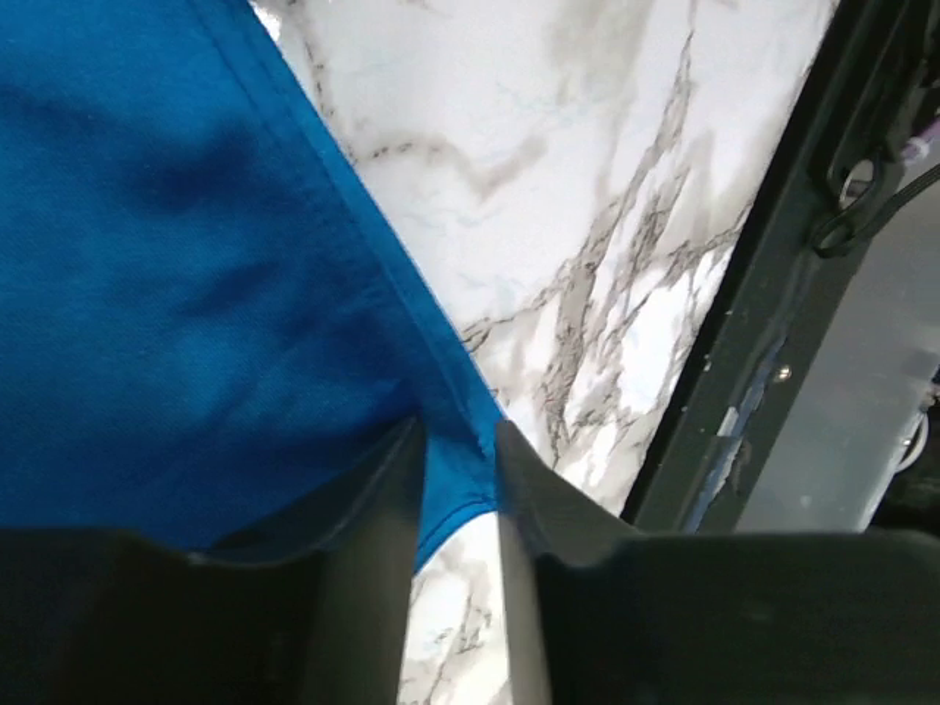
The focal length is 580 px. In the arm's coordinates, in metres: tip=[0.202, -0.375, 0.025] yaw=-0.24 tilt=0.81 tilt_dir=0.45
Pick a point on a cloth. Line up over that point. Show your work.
Cloth: pixel (221, 322)
Going straight down, the gripper lands at: (437, 424)
Gap right in the image ≈ -0.049 m
Gap up in the image ≈ 0.039 m
Image right, in the arm's axes = (cos(yaw), sin(yaw)) = (cos(-0.24), sin(-0.24)) = (0.971, -0.238)
Image up, in the arm's axes = (-sin(yaw), cos(yaw)) = (0.238, 0.971)
Move = gap right × image right + gap up × image up = -0.049 × (0.971, -0.238) + 0.039 × (0.238, 0.971) = (-0.038, 0.050) m
New position = tip + move = (0.202, -0.375) + (-0.038, 0.050) = (0.164, -0.325) m
Distance to move = √((-0.038)² + 0.050²) = 0.063 m
Lined up before moving (within 0.02 m)? 0.063 ≥ 0.02, so no
